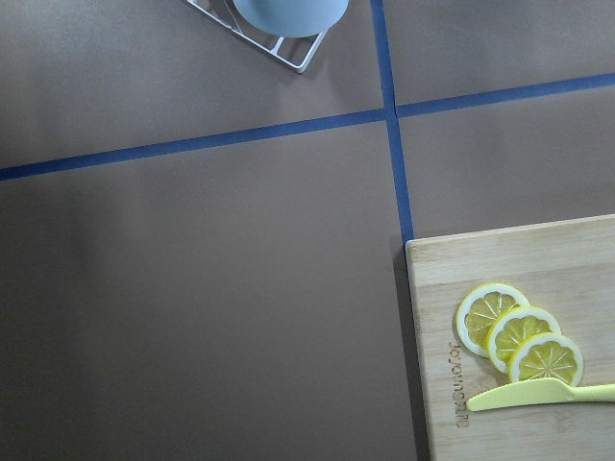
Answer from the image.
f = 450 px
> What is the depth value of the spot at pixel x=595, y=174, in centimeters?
roughly 36.5 cm
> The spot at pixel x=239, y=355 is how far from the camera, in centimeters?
roughly 39.0 cm
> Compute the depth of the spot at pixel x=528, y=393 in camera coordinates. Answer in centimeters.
roughly 35.3 cm
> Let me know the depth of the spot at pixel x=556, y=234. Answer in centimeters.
roughly 35.6 cm
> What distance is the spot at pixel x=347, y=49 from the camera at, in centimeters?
roughly 37.5 cm
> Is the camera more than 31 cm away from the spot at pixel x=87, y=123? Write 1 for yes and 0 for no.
1
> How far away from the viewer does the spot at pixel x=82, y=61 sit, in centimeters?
roughly 38.9 cm
